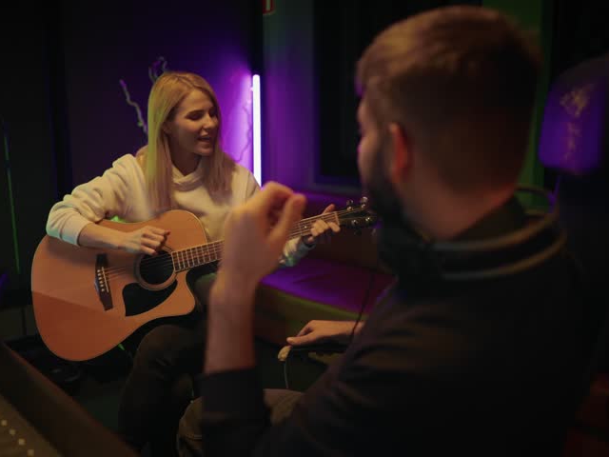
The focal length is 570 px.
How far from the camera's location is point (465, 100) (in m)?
0.71

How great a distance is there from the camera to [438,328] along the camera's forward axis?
716mm

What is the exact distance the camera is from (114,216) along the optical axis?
238cm

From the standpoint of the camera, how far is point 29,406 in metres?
0.93

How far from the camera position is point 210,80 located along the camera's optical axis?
426cm

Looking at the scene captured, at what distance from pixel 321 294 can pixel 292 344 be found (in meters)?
1.51

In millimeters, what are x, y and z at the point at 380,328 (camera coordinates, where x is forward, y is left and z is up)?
(773, -100, -134)

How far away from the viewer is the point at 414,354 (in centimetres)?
70

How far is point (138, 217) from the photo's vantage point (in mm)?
2292

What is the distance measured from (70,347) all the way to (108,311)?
194 mm

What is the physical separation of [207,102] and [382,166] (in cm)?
166

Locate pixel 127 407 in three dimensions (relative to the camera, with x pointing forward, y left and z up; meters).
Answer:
(1.95, 0.61, -0.62)

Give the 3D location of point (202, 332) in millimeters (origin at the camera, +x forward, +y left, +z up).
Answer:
(2092, 378, -385)

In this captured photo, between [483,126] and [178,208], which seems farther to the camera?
[178,208]

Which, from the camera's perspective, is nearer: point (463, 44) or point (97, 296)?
point (463, 44)

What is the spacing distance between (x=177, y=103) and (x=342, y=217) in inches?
31.7

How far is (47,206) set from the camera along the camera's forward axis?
12.9 feet

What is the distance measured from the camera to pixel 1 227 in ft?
12.5

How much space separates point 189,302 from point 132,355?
33 cm

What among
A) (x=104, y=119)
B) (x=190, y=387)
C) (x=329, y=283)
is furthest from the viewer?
(x=104, y=119)

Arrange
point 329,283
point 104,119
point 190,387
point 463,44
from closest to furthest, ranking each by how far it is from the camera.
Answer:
point 463,44, point 190,387, point 329,283, point 104,119

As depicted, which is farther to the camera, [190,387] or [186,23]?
[186,23]

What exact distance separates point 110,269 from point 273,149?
2.44m
